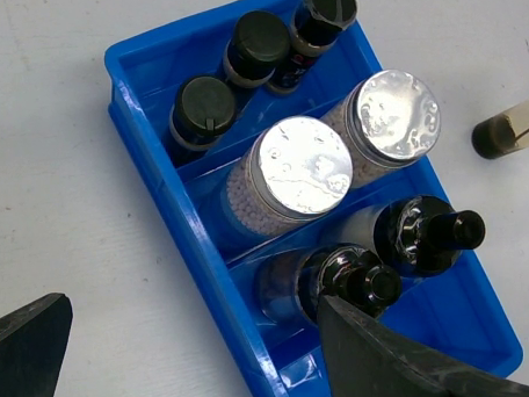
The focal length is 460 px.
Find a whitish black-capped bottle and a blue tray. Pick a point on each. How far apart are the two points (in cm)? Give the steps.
Whitish black-capped bottle: pixel (326, 11), depth ≈ 31.8 cm
Blue tray: pixel (453, 312), depth ≈ 39.2 cm
Difference across the image ≈ 25.6 cm
Depth difference = 39.2 − 31.8 = 7.4 cm
Distance = √(difference across the image² + depth difference²) = √(25.6² + 7.4²) = 26.6 cm
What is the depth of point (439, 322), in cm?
41.0
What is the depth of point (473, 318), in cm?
37.4
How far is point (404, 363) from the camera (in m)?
0.09
